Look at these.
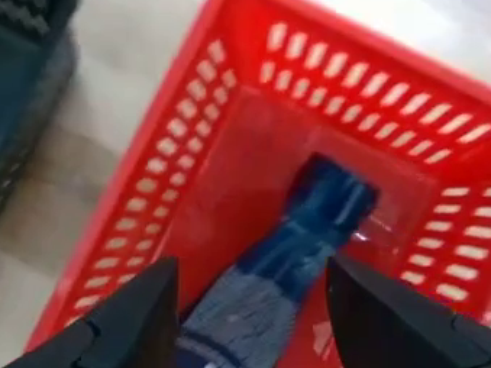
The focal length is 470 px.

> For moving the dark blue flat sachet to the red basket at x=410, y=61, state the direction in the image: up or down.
up
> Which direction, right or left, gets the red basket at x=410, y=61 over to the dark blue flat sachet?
left
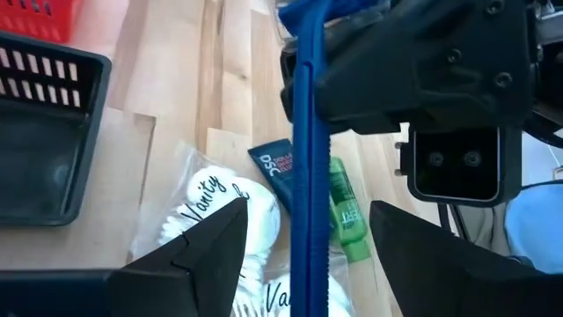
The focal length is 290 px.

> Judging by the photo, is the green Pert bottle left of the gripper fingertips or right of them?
right
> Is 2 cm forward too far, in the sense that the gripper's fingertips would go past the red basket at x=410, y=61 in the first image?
no
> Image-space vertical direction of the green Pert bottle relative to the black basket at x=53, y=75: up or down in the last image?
down
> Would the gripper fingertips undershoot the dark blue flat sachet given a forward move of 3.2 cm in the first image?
yes
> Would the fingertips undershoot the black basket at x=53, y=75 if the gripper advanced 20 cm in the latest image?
no
